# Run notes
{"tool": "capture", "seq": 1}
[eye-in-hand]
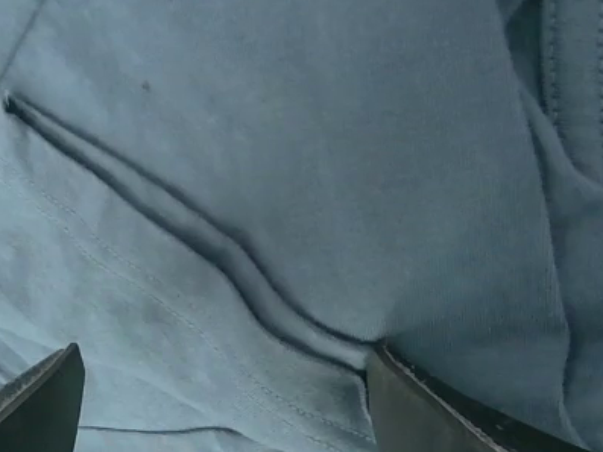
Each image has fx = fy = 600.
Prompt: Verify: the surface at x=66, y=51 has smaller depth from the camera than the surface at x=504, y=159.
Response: no

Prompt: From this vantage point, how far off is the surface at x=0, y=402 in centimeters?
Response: about 9.9 cm

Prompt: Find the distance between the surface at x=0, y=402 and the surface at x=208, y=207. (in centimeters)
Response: about 7.3 cm

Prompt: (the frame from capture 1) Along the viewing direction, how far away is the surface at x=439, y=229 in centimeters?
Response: about 13.2 cm

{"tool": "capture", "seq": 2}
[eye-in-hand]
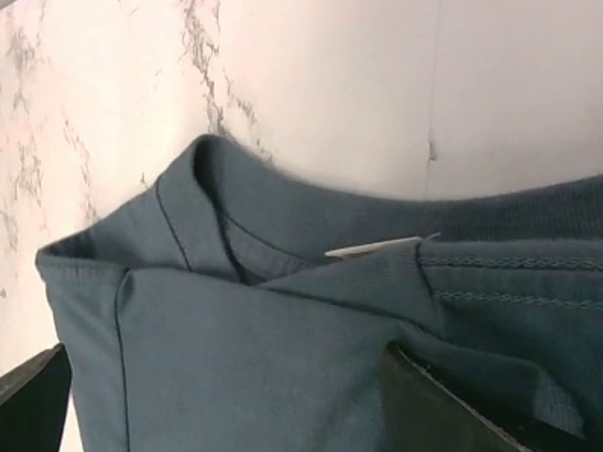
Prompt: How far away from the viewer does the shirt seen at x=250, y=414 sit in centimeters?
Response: about 18.7 cm

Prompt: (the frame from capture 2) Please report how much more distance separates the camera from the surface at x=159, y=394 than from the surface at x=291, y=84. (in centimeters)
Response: about 3.7 cm

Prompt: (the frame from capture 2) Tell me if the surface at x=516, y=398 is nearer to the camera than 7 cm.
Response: no

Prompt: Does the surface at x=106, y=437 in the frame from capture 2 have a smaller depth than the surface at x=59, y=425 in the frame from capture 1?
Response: no

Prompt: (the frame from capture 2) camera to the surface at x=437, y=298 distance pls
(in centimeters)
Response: about 13.9 cm

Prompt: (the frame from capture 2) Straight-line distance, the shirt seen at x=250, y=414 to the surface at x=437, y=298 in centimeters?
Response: about 8.0 cm

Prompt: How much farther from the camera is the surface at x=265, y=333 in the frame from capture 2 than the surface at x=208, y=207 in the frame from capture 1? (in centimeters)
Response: 2.5 cm

